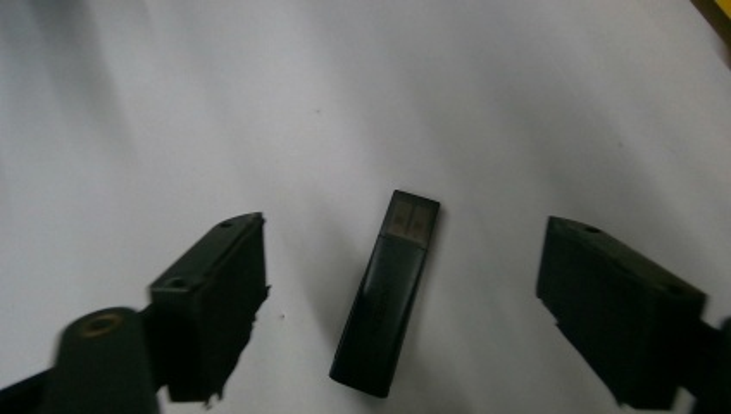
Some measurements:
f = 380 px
For the small black USB stick at pixel (390, 299) and the point at (419, 43), whose distance to the camera is larger? -> the point at (419, 43)
For the point at (24, 126) and the point at (276, 354), whose distance to the camera is larger? -> the point at (24, 126)
For the point at (221, 28) and the point at (676, 225), whose distance to the camera is larger? -> the point at (221, 28)
What's the length of the vector from the point at (221, 28) to the small black USB stick at pixel (390, 299)? Use meters. -> about 0.128 m
Let me know the depth of the point at (331, 157). Use meters. -> about 0.136 m
depth from camera for the point at (190, 188)
Use meters. -> about 0.139 m
